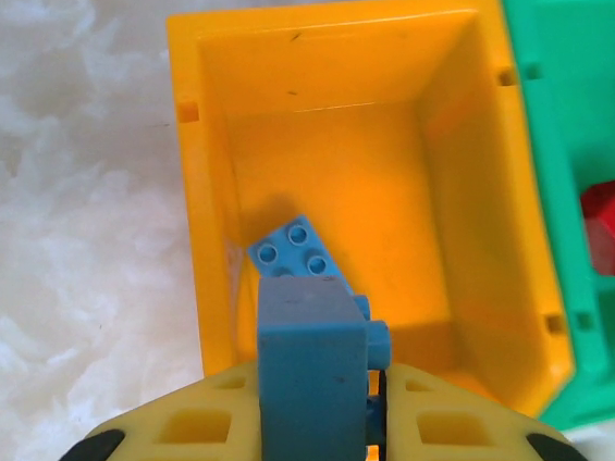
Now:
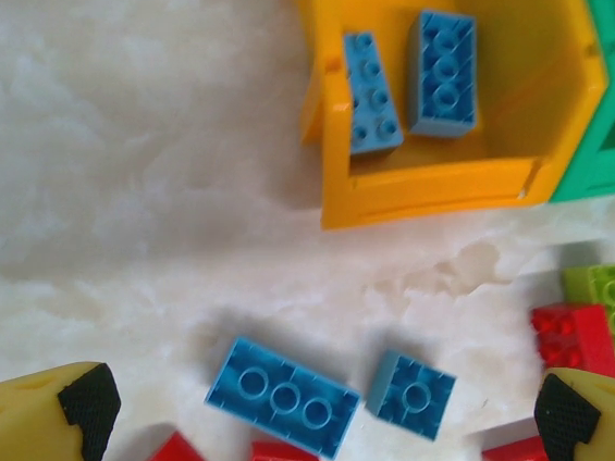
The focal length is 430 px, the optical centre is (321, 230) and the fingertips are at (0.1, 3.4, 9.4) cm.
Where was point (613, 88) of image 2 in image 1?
[583, 371]
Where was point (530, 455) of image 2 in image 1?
out of view
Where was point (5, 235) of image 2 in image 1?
out of view
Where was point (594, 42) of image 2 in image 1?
[558, 314]
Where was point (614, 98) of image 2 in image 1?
[586, 379]
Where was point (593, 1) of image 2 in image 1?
[558, 252]
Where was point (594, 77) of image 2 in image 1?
[558, 358]
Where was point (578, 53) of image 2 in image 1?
[537, 319]
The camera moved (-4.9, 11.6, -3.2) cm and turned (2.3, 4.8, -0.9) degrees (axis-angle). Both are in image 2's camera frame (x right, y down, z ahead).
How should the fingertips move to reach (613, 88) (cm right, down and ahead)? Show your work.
Same point in image 1: (583, 371)
Lens distortion: small
Corrected for the turn = (583, 371) rotated by (-2.3, -4.8, 0.9) degrees = (537, 387)
Parallax in y = 387 - 88 = 299 px
Pixels from centre = 387 - 230 = 157 px
Depth = (focal length * move down - pixels from centre * move ahead) / parallax = (430 * 11.6 - 157 * (-3.2)) / 299 = (4988 - (-502.4)) / 299 = 5490.4 / 299 = 18.4 cm
Right of the camera ~ 12.7 cm
Down from the camera ~ -6.2 cm
From the fingertips = (right, down, depth) - fingertips = (12.7, -6.2, 18.4) - (0.1, 3.4, 9.4) = (12.6, -9.6, 9.0) cm
Between the fingers? no
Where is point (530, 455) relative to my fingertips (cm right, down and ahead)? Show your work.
Same point in image 1: out of view, so can't triangulate
Depth by eye ~ 21.5 cm
Right of the camera ~ 10.6 cm
Down from the camera ~ 11.4 cm
From the fingertips = (right, down, depth) - fingertips = (10.6, 11.4, 21.5) - (0.1, 3.4, 9.4) = (10.5, 8.0, 12.1) cm
Between the fingers? no
